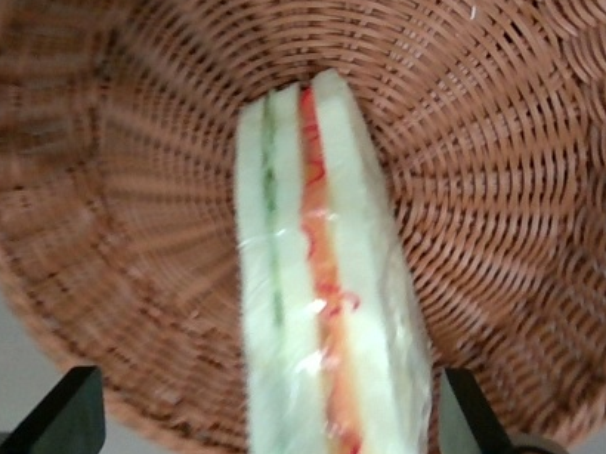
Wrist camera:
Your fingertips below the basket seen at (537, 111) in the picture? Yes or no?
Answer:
Yes.
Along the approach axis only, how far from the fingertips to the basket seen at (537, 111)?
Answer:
0.075 m.
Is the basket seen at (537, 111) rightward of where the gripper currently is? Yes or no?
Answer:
Yes.
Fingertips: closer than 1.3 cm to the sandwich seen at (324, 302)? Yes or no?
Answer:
No.
